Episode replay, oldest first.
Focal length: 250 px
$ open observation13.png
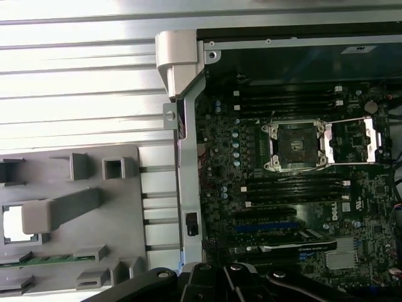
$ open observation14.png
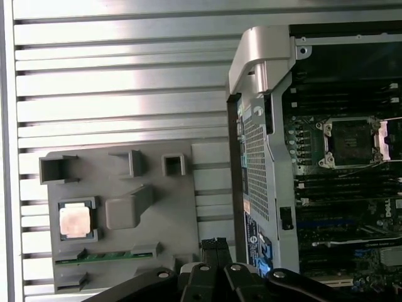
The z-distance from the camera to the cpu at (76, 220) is 354 millimetres.
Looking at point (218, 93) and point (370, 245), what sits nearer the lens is point (370, 245).
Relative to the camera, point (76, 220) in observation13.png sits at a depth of 371 millimetres.
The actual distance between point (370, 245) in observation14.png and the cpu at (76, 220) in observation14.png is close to 386 millimetres.
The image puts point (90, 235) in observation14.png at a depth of 356 millimetres.
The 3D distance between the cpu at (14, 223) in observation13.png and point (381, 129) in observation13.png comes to 555 millimetres.
